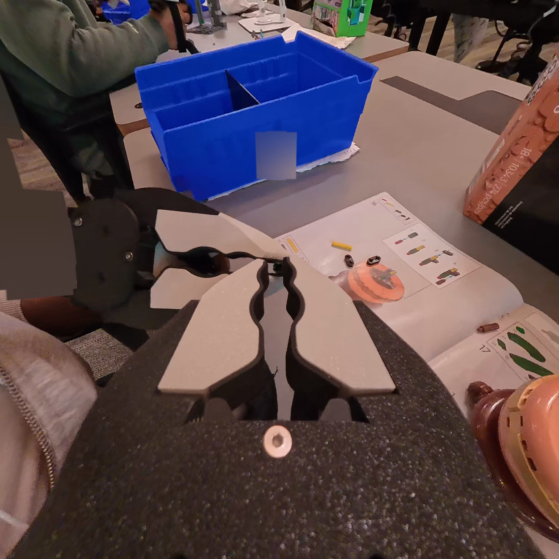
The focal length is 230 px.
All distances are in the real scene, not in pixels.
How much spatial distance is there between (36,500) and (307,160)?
433 mm

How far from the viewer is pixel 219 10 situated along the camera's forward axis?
2.756 ft

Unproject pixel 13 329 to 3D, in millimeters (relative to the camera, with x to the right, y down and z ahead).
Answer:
(-199, 38, 176)

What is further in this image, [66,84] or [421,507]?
[66,84]

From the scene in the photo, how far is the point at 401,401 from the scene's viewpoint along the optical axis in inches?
2.39

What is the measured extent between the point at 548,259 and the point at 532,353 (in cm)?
10.8

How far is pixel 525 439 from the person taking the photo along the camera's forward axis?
11.9cm

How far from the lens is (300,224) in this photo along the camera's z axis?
30.4 cm

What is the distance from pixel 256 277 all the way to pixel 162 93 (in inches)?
17.23

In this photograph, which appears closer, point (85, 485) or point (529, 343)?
point (85, 485)

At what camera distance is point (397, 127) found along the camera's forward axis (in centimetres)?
41.6

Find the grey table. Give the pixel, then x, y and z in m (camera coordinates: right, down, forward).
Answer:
(408, 145), at (0.211, -0.219, 0.384)

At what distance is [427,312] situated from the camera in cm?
22.5

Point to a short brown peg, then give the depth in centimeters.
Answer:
(487, 327), 21.0 centimeters

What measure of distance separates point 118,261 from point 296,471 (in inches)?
6.15

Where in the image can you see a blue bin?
(226,145)

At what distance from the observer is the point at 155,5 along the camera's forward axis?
1.888 ft

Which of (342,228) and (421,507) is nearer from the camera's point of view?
(421,507)

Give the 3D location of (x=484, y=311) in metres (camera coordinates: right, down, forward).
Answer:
(0.193, 0.030, 0.221)

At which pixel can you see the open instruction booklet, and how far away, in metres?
[357,242], 0.281 metres

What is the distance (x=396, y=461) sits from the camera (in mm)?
47
